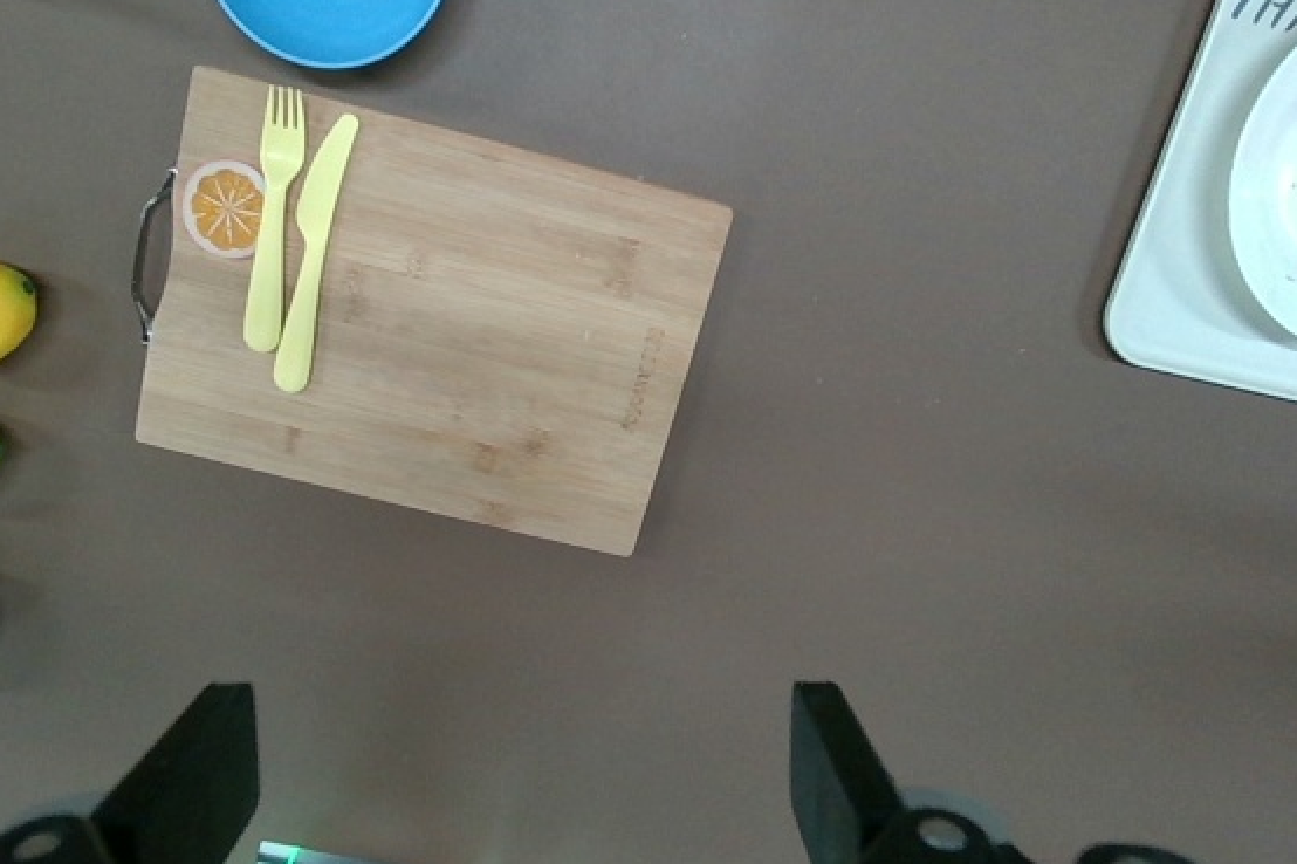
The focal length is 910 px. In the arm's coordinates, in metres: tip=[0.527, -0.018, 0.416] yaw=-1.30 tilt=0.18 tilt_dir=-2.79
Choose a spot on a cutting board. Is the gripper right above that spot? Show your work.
Cutting board: pixel (516, 291)
Where the gripper would land: (555, 284)
Gap right in the image ≈ -0.025 m
Gap up in the image ≈ -0.003 m
Image right, in the arm's axes = (cos(yaw), sin(yaw)) = (cos(-1.30), sin(-1.30)) = (0.267, -0.964)
Image up, in the arm's axes = (-sin(yaw), cos(yaw)) = (0.964, 0.267)
Move = gap right × image right + gap up × image up = -0.025 × (0.267, -0.964) + (-0.003) × (0.964, 0.267) = (-0.010, 0.023) m
Target = tip + move = (0.527, -0.018) + (-0.010, 0.023) = (0.517, 0.005) m
Length of the move = √((-0.010)² + 0.023²) = 0.025 m
Lined up (within 0.02 m)? 0.025 ≥ 0.02, so no
